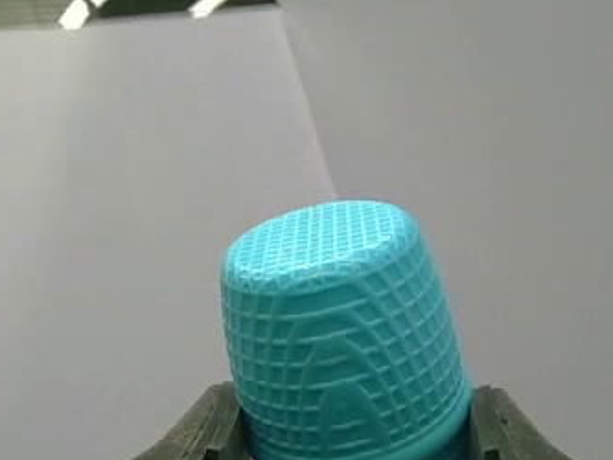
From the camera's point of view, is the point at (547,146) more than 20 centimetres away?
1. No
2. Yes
2
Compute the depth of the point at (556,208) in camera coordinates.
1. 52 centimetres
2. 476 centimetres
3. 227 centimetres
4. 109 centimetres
1
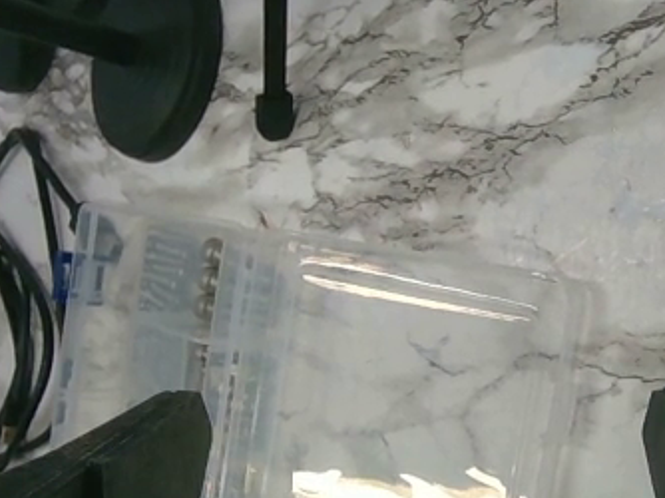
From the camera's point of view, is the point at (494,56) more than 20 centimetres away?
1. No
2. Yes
2
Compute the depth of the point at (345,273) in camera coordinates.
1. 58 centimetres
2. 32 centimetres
2
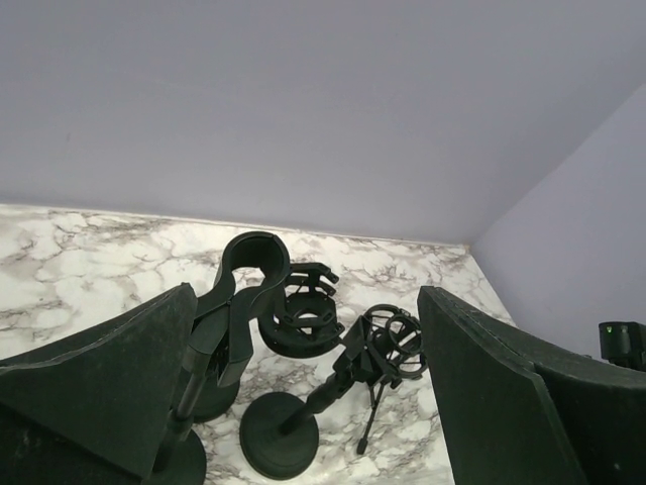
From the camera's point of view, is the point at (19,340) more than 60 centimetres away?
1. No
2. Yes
1
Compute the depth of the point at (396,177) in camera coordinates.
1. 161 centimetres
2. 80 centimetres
2
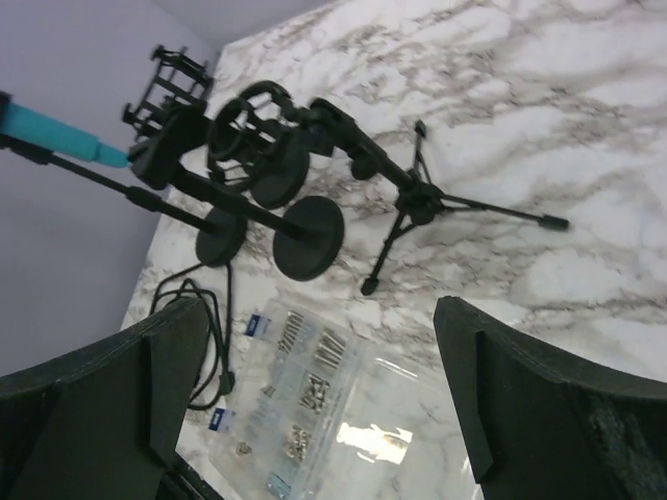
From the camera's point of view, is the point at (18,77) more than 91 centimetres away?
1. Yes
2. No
2
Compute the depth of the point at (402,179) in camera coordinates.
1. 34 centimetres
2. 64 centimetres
1
